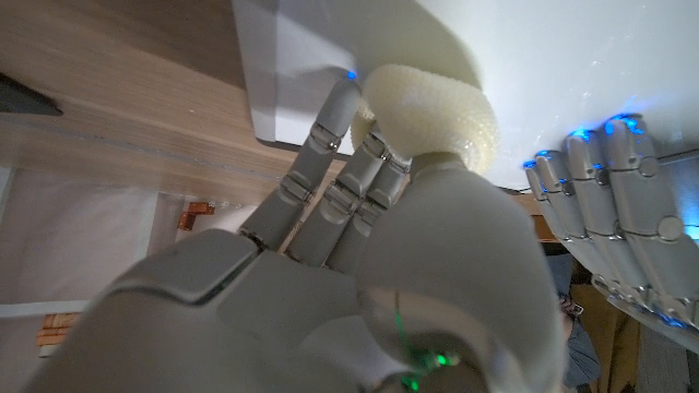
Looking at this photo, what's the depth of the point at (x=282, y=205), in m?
0.091m

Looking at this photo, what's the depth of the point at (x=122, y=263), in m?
0.452m

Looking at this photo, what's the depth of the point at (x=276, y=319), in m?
0.058m

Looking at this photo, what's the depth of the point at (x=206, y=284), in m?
0.059m

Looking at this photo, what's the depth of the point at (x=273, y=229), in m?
0.086m

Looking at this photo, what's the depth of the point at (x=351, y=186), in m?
0.102m

